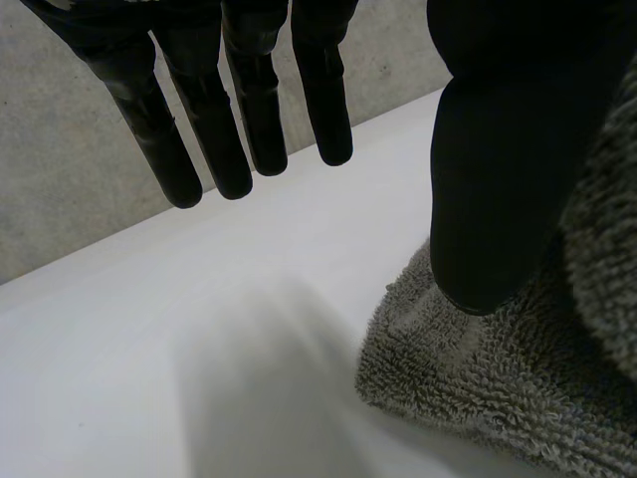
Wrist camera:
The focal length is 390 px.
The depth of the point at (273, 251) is 366 millimeters.
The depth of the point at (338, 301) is 260 millimeters.
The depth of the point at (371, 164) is 497 millimeters.
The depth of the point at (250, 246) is 394 millimeters.
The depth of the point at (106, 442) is 213 millimeters.
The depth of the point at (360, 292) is 261 millimeters.
